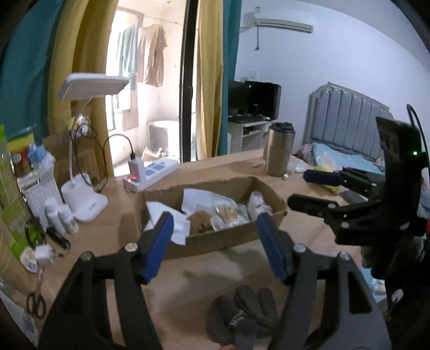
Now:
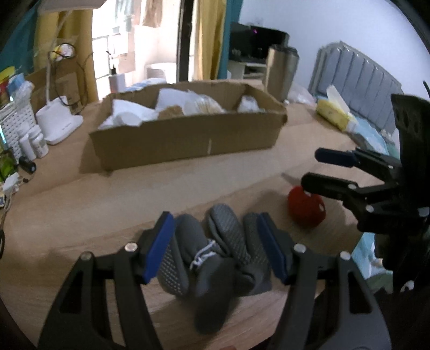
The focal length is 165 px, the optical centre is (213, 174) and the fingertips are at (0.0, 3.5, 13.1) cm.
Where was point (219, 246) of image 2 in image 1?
[246, 313]
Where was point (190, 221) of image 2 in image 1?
[225, 300]
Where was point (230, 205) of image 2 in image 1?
[249, 284]
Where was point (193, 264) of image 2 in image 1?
[231, 324]
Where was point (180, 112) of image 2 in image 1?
[207, 219]
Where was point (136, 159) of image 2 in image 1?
[175, 255]
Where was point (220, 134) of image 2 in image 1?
[238, 234]
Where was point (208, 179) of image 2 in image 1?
[231, 267]
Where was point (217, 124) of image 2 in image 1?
[236, 231]
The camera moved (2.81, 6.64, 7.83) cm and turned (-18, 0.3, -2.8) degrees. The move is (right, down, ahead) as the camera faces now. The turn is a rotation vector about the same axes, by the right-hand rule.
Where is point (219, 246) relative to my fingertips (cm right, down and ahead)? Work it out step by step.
In image 1: (246, 313)
Lens distortion: too large to triangulate
Estimated depth ≈ 12.3 cm
Right of the camera ≈ 0.5 cm
Down from the camera ≈ 5.8 cm
Offset = (right, down, depth) − fingertips = (0.5, 5.8, 12.3) − (0.0, 3.5, 13.1) = (0.5, 2.3, -0.8) cm
Would closing now pinch that exact spot? no
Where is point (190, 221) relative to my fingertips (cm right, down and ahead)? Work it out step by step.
In image 1: (225, 300)
Lens distortion: too large to triangulate
Estimated depth ≈ 13.8 cm
Right of the camera ≈ -2.0 cm
Down from the camera ≈ 4.2 cm
Offset = (right, down, depth) − fingertips = (-2.0, 4.2, 13.8) − (0.0, 3.5, 13.1) = (-2.0, 0.7, 0.7) cm
Would closing now pinch that exact spot? maybe
